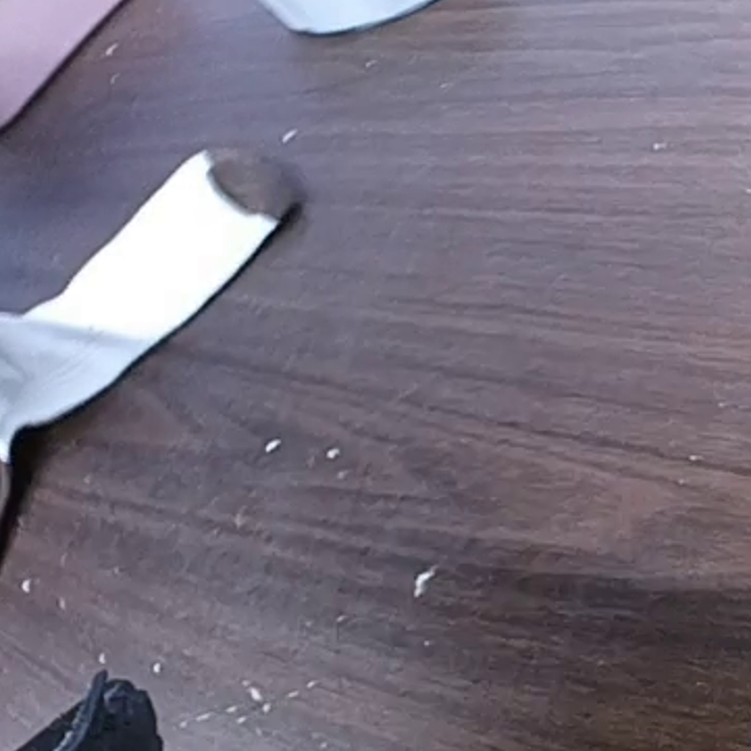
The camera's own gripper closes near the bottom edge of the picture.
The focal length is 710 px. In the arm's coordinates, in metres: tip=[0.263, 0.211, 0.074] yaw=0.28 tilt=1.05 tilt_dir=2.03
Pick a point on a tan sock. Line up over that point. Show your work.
Tan sock: pixel (53, 356)
Going straight down, the gripper lands at: (542, 744)
Offset right in the picture ≈ -0.189 m
Offset up in the picture ≈ 0.144 m
Picture right, in the arm's axes = (cos(yaw), sin(yaw)) = (cos(0.28), sin(0.28)) = (0.961, 0.276)
Picture up, in the arm's axes = (-sin(yaw), cos(yaw)) = (-0.276, 0.961)
Move = offset right * picture right + offset up * picture up = -0.189 * (0.961, 0.276) + 0.144 * (-0.276, 0.961) = (-0.221, 0.086) m
Goal = tip + move = (0.263, 0.211) + (-0.221, 0.086) = (0.042, 0.297) m
Length of the move = sqrt((-0.221)^2 + 0.086^2) = 0.237 m
Lined up before moving (within 0.02 m)? 0.237 >= 0.02, so no
